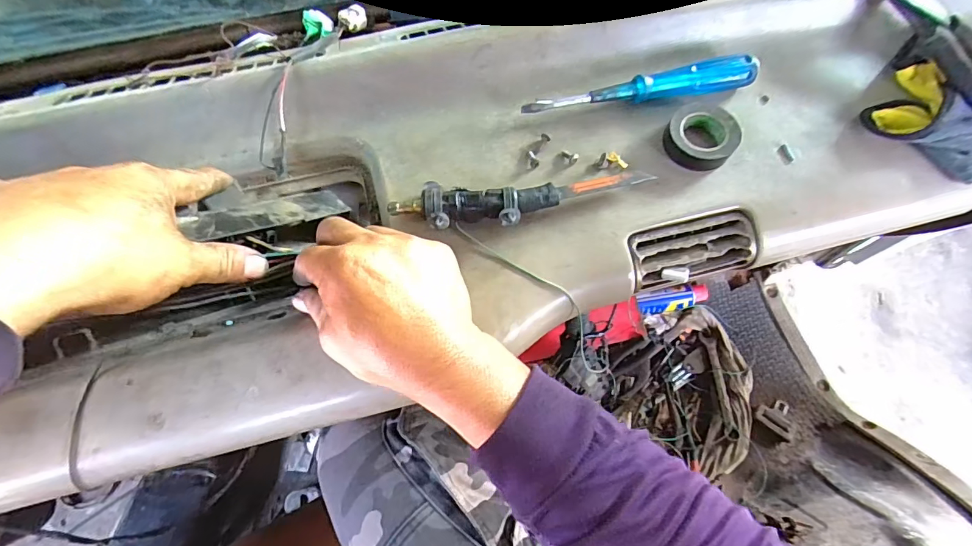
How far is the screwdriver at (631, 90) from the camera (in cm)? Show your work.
Opposite edges: (521, 107), (760, 67)
True size across the view ≈ 20.0 cm
Apparent size = √((760 − 521)² + (107 − 67)²) = 242 px
Focal length ≈ 460 px
Distance from the camera = focal length × true size / apparent size = 460 × 20.0 / 242 = 38.0 cm
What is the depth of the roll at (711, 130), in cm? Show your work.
Opposite edges: (662, 135), (742, 135)
True size across the view ≈ 6.5 cm
Apparent size = 742 − 662 = 80 px
Distance from the camera = focal length × true size / apparent size = 460 × 6.5 / 80 = 37.4 cm
